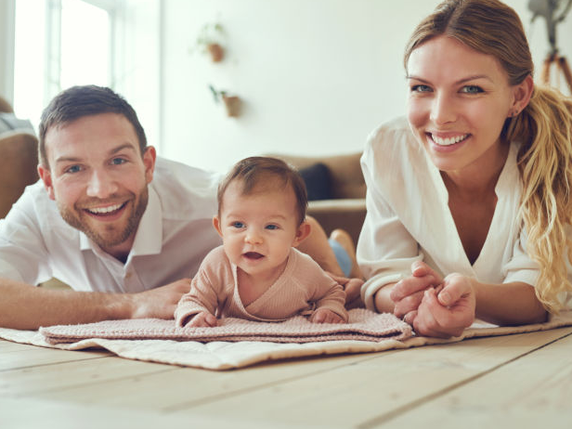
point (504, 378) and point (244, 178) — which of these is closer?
point (504, 378)

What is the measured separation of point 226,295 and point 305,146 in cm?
356

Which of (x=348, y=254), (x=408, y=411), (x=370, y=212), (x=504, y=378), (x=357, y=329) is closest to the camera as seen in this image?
(x=408, y=411)

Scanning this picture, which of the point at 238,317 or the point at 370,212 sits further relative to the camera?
the point at 370,212

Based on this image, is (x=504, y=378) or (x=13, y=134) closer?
(x=504, y=378)

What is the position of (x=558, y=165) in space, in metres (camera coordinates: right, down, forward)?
(0.64, -0.11, 1.55)

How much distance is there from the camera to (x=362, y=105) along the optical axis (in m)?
4.71

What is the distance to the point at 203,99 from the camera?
5.37 meters

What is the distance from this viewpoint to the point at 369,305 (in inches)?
63.7

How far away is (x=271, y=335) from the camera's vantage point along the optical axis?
1203mm

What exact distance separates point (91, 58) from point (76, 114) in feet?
13.1

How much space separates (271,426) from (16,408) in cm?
30

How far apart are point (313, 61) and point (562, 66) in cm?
186

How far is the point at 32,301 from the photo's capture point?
1455 mm

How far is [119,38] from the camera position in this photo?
221 inches

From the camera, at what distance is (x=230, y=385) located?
2.76 feet

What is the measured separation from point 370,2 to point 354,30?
8.6 inches

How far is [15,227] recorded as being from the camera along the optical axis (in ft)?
5.57

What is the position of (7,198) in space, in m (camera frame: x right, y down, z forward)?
(-1.21, -0.07, 2.82)

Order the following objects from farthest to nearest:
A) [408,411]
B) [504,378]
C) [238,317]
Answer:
[238,317], [504,378], [408,411]

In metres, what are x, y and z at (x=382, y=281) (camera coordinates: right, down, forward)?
(0.23, 0.16, 1.57)

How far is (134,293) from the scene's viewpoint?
157cm

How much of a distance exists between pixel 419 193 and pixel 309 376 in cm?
87
